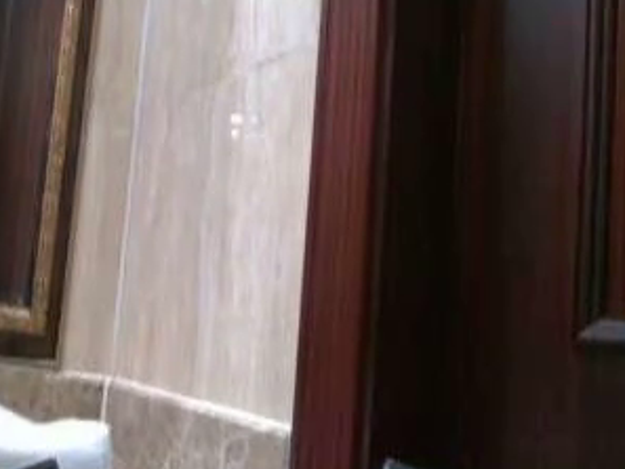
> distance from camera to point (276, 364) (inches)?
25.4 inches
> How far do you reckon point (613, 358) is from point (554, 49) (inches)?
7.9 inches
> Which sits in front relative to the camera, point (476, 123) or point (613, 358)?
point (613, 358)
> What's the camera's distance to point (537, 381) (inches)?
22.5 inches
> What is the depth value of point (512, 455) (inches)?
22.7 inches
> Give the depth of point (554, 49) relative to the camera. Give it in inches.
24.3 inches
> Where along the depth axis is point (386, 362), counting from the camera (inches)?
23.7 inches
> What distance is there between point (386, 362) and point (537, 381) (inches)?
4.6 inches
